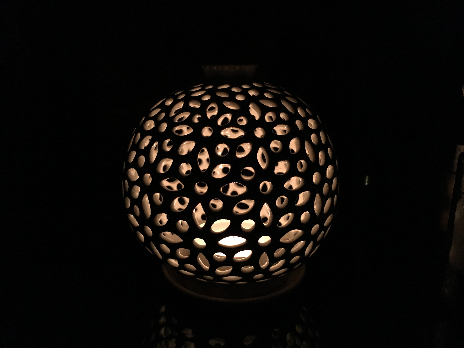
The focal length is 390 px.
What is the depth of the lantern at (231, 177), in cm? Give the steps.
Edges: (230, 84), (230, 299)
Physical size ~ 15.9 cm
Apparent size = 299 - 84 = 215 px
Depth = focal length * physical size / apparent size = 390 * 15.9 / 215 = 28.8 cm
